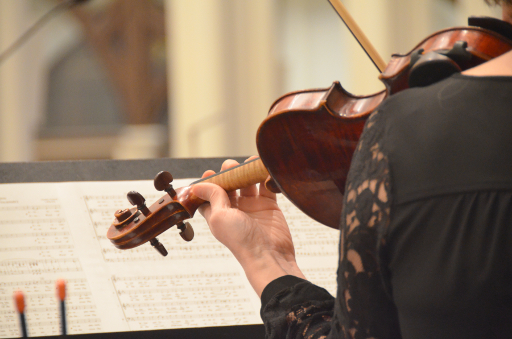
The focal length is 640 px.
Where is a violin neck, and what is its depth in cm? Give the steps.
Pixel: (239, 176)
Edges: (190, 184), (266, 170)
Apparent size = √((266 - 190)² + (184 - 170)²) = 77 px
Real size ≈ 10.5 cm
Depth = focal length × real size / apparent size = 640 × 10.5 / 77 = 87.3 cm
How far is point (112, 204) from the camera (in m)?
0.98
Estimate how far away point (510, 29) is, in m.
0.65
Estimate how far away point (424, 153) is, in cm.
53.9
